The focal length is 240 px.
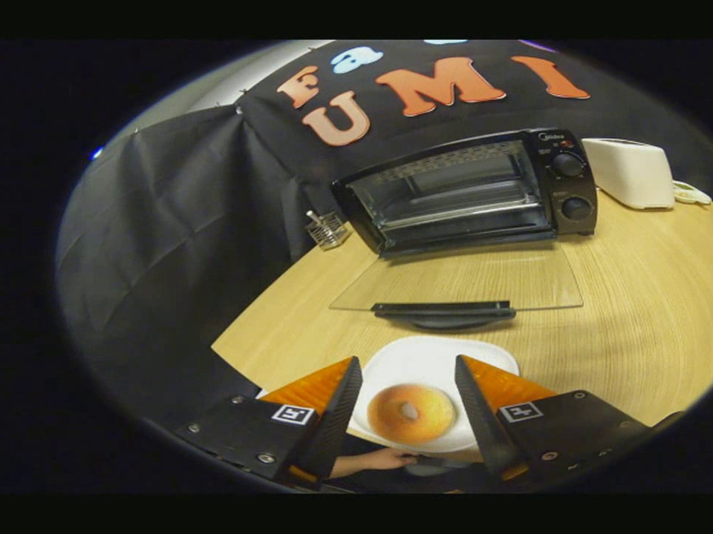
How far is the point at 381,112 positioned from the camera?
0.731 m

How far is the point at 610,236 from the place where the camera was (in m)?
0.204

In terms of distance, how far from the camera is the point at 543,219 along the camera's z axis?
0.844ft

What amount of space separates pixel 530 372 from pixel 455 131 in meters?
0.836

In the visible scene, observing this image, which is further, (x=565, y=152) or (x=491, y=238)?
(x=491, y=238)

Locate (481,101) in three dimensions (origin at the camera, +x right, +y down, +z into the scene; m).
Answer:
(0.347, -0.616, 0.516)

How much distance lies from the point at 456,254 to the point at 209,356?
3.603 feet

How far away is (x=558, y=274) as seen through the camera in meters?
0.224

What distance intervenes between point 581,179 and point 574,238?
0.119m

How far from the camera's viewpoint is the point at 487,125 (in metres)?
0.575

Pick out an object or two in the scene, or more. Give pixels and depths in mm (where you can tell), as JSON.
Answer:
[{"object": "bagel", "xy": [411, 413]}, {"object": "small wire basket", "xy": [327, 230]}, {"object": "wooden table", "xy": [654, 311]}, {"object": "handle", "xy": [443, 310], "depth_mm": 222}, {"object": "toaster oven", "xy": [473, 191]}, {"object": "white plate", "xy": [439, 363], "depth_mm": 213}]

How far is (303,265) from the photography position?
79.2 centimetres

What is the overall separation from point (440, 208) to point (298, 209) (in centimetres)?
103.0

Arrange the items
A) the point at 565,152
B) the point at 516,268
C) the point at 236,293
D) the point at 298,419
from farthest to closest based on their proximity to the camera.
the point at 236,293, the point at 516,268, the point at 565,152, the point at 298,419

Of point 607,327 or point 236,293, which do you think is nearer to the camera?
point 607,327

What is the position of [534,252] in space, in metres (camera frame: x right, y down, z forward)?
(0.248, -0.027, 0.277)

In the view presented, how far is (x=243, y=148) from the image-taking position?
39.05 inches

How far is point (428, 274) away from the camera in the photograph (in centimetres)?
37.2
